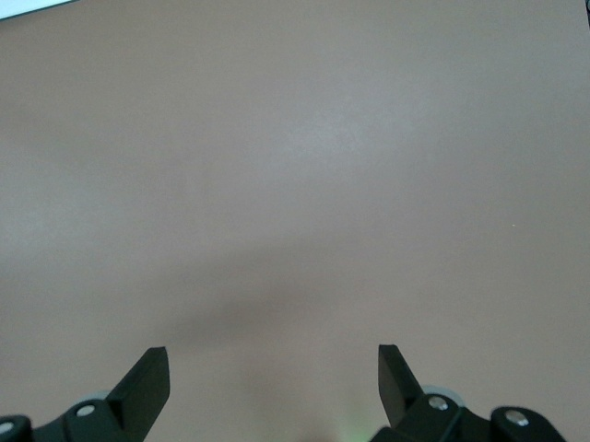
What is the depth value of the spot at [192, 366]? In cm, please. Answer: 69.8 cm
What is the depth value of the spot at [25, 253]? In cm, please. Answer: 67.6 cm
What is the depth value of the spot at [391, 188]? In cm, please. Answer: 65.2 cm
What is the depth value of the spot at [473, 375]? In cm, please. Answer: 68.7 cm
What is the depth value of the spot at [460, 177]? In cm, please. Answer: 64.5 cm
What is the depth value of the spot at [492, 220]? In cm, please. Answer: 65.4 cm
